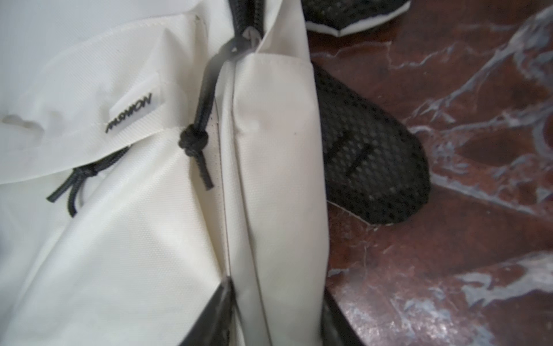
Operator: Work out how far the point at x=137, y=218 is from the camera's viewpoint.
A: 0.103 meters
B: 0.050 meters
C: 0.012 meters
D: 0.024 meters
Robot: A: 0.103 meters
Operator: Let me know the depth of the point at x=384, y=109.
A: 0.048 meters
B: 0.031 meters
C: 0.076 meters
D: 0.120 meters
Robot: D: 0.120 meters
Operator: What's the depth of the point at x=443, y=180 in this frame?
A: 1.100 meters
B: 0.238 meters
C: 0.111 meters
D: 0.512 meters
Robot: C: 0.111 meters
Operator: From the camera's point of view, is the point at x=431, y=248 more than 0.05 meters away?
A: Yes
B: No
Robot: A: Yes
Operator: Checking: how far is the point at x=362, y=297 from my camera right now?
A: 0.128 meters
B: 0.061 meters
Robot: A: 0.128 meters
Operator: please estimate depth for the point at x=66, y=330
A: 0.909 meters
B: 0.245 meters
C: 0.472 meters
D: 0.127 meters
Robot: D: 0.127 meters
